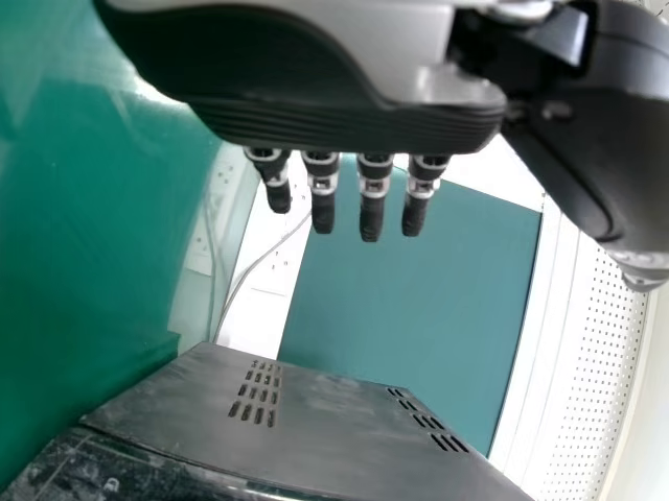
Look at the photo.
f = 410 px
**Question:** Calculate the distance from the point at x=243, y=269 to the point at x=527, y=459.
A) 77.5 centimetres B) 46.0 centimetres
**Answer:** B

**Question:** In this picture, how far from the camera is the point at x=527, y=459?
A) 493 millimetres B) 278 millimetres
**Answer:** A

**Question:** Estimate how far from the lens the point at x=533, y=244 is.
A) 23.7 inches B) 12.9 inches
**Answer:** A

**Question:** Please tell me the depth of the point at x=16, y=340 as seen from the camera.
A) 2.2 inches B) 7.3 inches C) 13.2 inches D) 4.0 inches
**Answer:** D

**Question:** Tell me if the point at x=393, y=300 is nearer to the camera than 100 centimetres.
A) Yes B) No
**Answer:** A

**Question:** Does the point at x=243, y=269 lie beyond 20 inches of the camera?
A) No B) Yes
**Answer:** A

